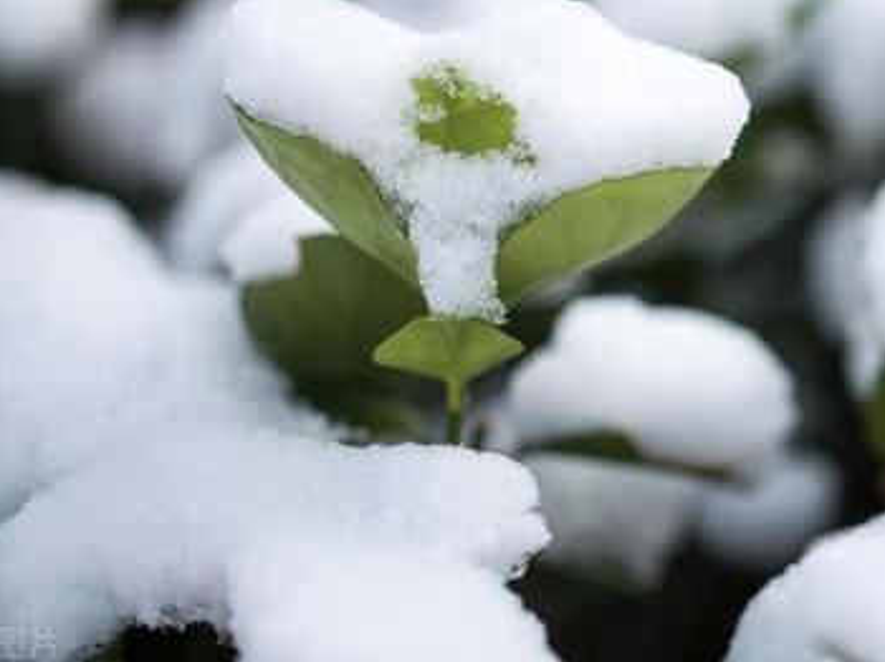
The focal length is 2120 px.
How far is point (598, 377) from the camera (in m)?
0.291
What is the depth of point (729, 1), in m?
0.313
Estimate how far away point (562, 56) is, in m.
0.245
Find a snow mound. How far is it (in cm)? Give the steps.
Position in the image: (489, 61)
Edges: (226, 87), (732, 142)
Apparent span = √((732 − 226)² + (142 − 87)²) = 509 px
Physical span ≈ 5.8 cm
Depth = focal length × physical span ÷ apparent span = 2120 × 5.8 ÷ 509 = 24.2 cm
